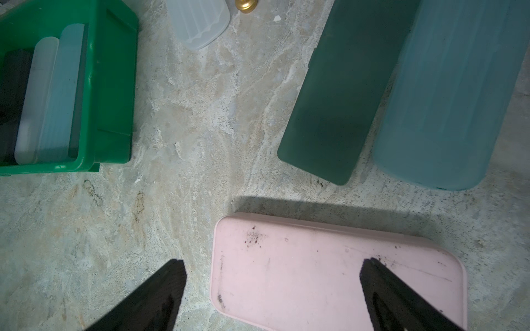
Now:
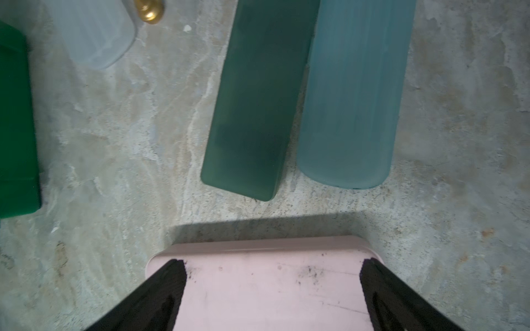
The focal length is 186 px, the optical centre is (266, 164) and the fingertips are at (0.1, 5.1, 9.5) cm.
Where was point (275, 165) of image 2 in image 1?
[354, 153]
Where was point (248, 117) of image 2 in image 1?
[331, 103]
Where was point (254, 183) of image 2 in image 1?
[329, 167]
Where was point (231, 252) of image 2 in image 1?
[298, 227]
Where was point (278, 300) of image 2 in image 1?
[341, 281]
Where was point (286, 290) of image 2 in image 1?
[351, 273]
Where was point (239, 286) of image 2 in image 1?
[303, 260]
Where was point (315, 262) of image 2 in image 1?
[386, 252]
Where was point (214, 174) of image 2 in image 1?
[290, 153]
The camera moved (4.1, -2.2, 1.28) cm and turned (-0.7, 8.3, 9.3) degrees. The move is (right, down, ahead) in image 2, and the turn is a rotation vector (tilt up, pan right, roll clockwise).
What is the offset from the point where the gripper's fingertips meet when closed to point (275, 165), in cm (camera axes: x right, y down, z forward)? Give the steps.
Match in image 1: (354, 153)
Lens distortion: small
Without the rotation = (354, 153) rotated by (0.7, -8.3, -9.3) degrees = (320, 140)
Disparity in x = 320 - 275 = 45 px
Pixels from centre = 320 - 266 = 54 px
Depth = (focal length · move right - pixels from centre · move ahead) / disparity = (186 · 4.1 - 54 · 1.28) / 45 = (762.6 - 69.12) / 45 = 693.48 / 45 = 15.4 cm
Right of the camera = (x - centre x) · depth / focal length = (275 - 266) · 15.4 / 186 = 0.7 cm
Down from the camera = (y - centre y) · depth / focal length = (165 - 164) · 15.4 / 186 = 0.1 cm
From the fingertips = (right, down, depth) - fingertips = (0.7, 0.1, 15.4) - (0.1, 5.1, 9.5) = (0.6, -5.0, 5.9) cm
If I closed now, would that point be between the fingertips? no
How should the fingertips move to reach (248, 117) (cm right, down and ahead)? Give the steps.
Match in image 1: (331, 103)
Lens distortion: small
Without the rotation = (331, 103) rotated by (0.7, -8.3, -9.3) degrees = (292, 95)
Disparity in x = 292 - 248 = 44 px
Pixels from centre = 292 - 266 = 26 px
Depth = (focal length · move right - pixels from centre · move ahead) / disparity = (186 · 4.1 - 26 · 1.28) / 44 = (762.6 - 33.28) / 44 = 729.32 / 44 = 16.6 cm
Right of the camera ≈ -1.6 cm
Down from the camera ≈ -3.9 cm
From the fingertips = (right, down, depth) - fingertips = (-1.6, -3.9, 16.6) - (0.1, 5.1, 9.5) = (-1.7, -9.0, 7.1) cm
If I closed now, would that point be between the fingertips? no
